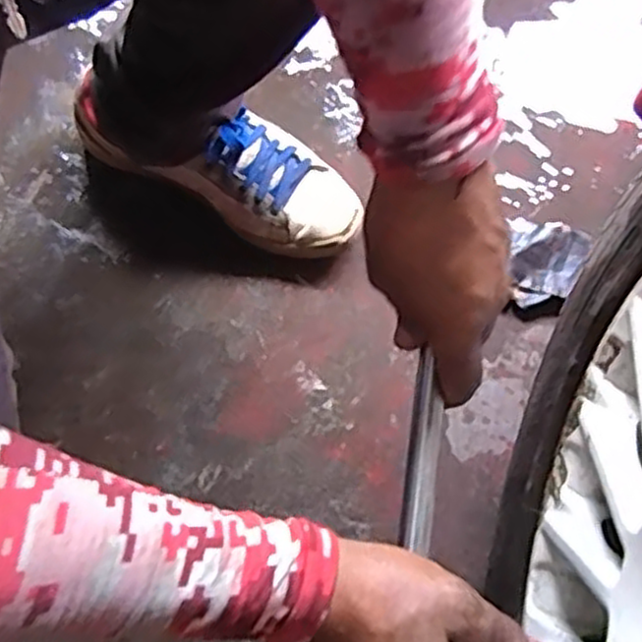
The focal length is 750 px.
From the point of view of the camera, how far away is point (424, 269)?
1.170ft

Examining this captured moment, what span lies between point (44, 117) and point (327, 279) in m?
0.336

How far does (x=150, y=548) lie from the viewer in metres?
0.307

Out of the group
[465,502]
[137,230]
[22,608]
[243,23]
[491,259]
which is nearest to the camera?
[22,608]

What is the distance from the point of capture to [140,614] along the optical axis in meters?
0.304

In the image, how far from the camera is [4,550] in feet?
0.902

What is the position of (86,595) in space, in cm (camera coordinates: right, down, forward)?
(-9.1, 10.5, 29.2)

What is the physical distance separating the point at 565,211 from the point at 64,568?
61.5 centimetres

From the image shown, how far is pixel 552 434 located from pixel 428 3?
355 millimetres

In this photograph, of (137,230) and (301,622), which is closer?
(301,622)

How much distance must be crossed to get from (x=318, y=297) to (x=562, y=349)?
225 mm

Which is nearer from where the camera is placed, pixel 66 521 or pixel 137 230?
pixel 66 521

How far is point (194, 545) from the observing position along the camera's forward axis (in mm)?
318

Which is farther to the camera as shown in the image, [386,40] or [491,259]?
[491,259]

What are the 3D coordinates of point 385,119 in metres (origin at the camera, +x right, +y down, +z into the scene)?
(0.028, -0.087, 0.317)

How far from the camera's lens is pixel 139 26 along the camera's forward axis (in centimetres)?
50.0

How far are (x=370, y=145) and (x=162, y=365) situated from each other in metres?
0.374

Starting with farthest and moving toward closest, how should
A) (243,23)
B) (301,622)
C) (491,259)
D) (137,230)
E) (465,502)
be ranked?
(137,230)
(465,502)
(243,23)
(491,259)
(301,622)

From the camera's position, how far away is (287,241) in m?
0.663

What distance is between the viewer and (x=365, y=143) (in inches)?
13.00

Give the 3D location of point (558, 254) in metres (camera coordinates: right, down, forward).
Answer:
(0.219, -0.062, 0.698)

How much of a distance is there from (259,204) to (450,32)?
37.1cm

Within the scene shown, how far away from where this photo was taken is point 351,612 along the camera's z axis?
33.4 centimetres
